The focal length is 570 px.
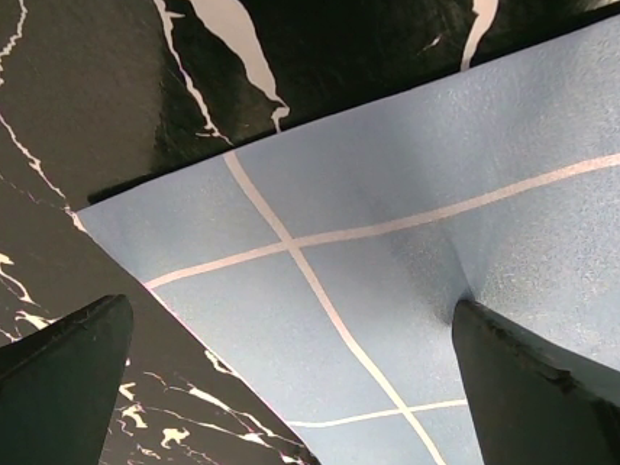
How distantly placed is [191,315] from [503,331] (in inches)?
3.58

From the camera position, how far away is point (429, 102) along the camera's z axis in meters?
0.11

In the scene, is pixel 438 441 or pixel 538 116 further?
pixel 438 441

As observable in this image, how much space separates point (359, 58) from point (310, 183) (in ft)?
0.10

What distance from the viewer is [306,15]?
0.333 feet

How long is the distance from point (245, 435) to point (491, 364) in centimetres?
13.0

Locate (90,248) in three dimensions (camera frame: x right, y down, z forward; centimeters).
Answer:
(-6.1, 0.4, 15.4)

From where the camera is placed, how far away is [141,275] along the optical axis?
6.22 inches

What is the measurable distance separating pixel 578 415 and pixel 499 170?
0.05 metres

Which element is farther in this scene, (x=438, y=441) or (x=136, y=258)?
(x=438, y=441)

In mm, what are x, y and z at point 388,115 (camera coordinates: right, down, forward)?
(16, -23, 112)

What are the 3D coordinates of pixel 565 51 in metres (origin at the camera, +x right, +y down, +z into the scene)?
(0.044, -0.031, 0.098)

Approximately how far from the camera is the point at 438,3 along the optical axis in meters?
0.10

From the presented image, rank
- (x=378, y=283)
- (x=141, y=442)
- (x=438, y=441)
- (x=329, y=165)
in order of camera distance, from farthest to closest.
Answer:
(x=141, y=442) > (x=438, y=441) > (x=378, y=283) > (x=329, y=165)

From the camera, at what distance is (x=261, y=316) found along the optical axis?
0.16 meters

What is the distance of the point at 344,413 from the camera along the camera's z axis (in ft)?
0.64

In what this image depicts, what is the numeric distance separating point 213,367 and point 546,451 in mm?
119

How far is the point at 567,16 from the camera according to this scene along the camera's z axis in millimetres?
96

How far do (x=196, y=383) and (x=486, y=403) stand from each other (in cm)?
10.8

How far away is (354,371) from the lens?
17.7 centimetres

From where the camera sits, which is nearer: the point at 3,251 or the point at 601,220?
the point at 601,220

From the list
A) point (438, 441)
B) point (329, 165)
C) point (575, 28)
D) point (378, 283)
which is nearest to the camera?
point (575, 28)

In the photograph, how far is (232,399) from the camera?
20.2 centimetres
